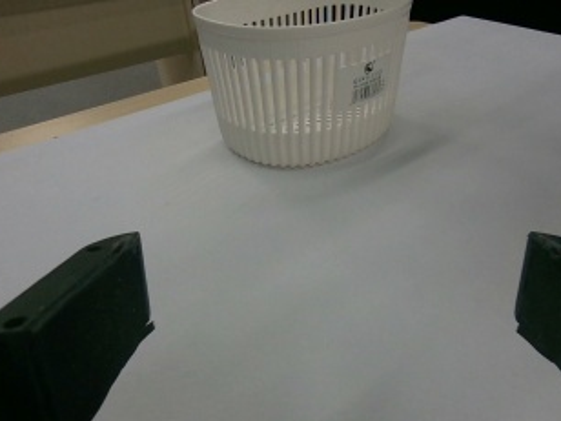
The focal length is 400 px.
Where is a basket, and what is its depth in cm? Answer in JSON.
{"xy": [305, 55], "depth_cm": 25.0}
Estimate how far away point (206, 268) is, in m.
0.232
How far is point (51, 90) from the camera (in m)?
1.573
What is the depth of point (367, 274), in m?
0.224
